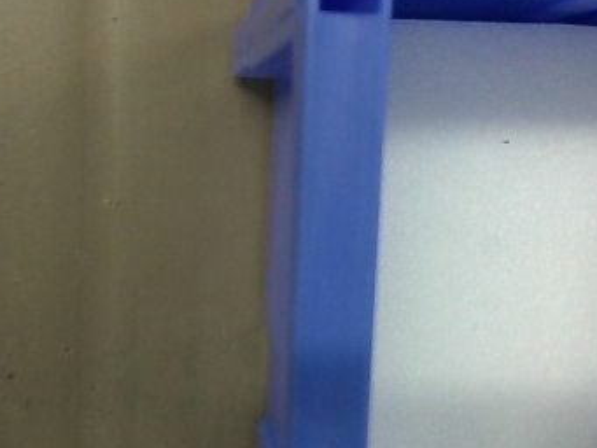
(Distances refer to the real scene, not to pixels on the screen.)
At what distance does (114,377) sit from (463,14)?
0.149m

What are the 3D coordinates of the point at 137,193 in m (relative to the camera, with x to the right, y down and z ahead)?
(-0.048, -0.009, 0.241)

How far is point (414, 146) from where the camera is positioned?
24.3cm

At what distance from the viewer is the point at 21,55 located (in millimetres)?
231

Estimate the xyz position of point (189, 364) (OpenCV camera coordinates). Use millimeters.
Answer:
(-34, 44, 249)

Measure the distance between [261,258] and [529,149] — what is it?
87 mm

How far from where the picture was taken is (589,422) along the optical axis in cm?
26.4

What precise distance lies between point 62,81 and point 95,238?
0.157 feet

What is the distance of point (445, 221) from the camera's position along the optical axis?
0.816ft

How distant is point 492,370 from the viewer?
257mm

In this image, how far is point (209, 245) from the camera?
0.806ft

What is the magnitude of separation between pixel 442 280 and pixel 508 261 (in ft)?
0.071

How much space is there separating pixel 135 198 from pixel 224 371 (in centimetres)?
6.0

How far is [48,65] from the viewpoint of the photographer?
0.763ft

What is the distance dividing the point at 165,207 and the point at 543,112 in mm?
117

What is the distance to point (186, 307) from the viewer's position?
24.7 cm

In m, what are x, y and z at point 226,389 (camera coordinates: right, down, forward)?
(-0.022, 0.051, 0.252)

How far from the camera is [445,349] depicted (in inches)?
9.98
